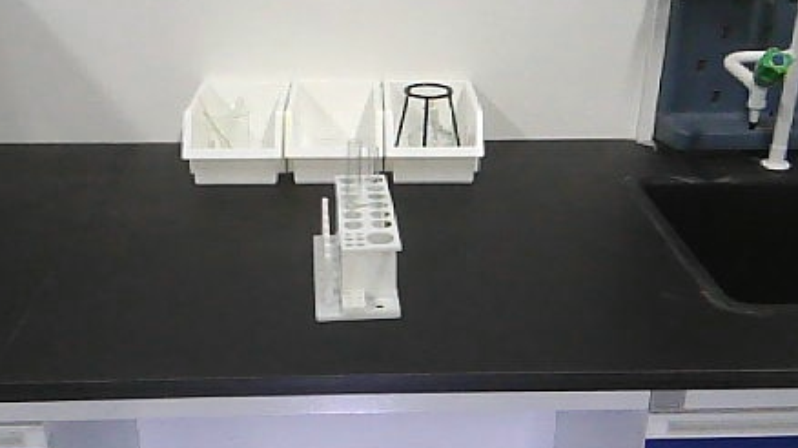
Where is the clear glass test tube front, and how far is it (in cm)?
(354, 175), 117.2 cm
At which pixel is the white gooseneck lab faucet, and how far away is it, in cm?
(766, 66), 123.5 cm
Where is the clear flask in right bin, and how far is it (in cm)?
(439, 130), 152.7 cm
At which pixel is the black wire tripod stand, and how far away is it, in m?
(409, 93), 1.548 m
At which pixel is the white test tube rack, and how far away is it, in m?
(354, 274), 1.069 m
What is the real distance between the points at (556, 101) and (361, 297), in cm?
69.5
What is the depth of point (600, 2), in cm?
151.5
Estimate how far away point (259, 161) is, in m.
1.39
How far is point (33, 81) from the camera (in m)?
1.57
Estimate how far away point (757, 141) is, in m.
1.51
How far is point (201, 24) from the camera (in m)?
1.52
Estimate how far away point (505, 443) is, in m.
1.44
